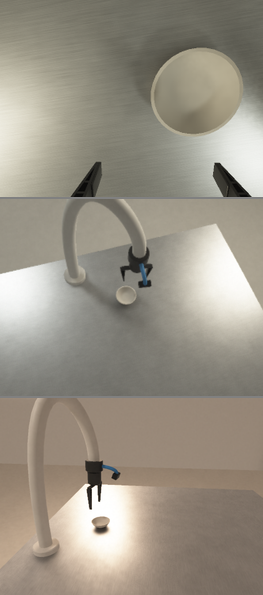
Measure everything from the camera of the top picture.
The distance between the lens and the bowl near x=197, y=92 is 208 millimetres.
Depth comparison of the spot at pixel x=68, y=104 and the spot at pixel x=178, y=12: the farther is the spot at pixel x=68, y=104.
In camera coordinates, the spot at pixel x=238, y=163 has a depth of 234 millimetres.
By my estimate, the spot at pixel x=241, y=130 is 222 millimetres from the camera.
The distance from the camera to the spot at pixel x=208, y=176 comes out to 242 millimetres.
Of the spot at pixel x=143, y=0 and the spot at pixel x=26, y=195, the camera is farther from the spot at pixel x=26, y=195.
